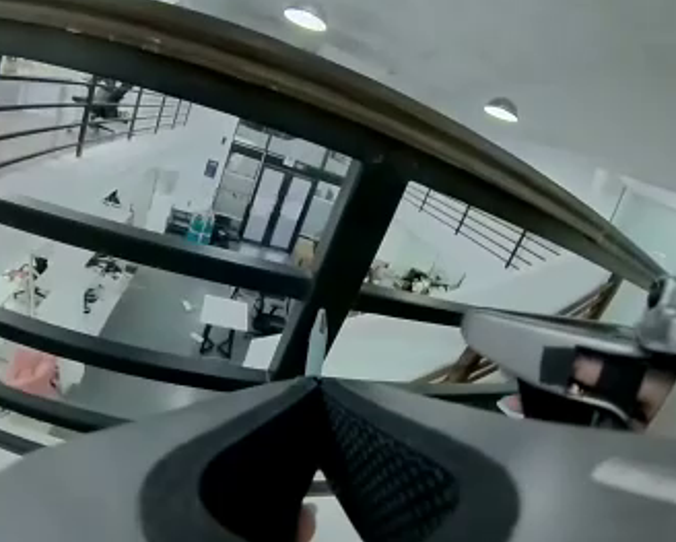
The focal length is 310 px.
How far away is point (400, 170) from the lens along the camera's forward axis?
0.318m

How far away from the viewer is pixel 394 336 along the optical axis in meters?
2.542

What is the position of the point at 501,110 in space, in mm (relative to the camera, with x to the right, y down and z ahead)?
(2535, -2343, 4075)

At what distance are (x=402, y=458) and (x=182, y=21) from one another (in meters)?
0.311

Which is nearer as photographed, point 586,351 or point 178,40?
point 586,351

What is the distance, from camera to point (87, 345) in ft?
1.099

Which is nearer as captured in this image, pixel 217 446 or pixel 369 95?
pixel 217 446

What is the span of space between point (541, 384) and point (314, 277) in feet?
0.855

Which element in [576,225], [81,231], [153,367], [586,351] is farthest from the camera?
[576,225]

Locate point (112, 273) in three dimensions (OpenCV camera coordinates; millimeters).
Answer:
(-3243, 116, 3854)

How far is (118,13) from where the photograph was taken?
166 mm

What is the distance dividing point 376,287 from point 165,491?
0.379 m

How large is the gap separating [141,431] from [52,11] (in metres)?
0.330

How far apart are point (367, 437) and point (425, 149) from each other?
288 mm

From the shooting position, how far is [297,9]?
269.1 centimetres

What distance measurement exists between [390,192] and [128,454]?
0.317 meters

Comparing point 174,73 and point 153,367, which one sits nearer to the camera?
point 174,73

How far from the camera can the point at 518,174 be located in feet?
1.166

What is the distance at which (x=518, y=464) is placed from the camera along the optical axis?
0.196 ft

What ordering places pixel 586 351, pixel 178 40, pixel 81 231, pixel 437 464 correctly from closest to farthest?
pixel 437 464, pixel 586 351, pixel 178 40, pixel 81 231

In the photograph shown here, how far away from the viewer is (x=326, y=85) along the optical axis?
25.0cm

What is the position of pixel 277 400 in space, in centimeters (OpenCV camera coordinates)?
(-1.9, 4.2, 9.7)

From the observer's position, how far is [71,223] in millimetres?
252
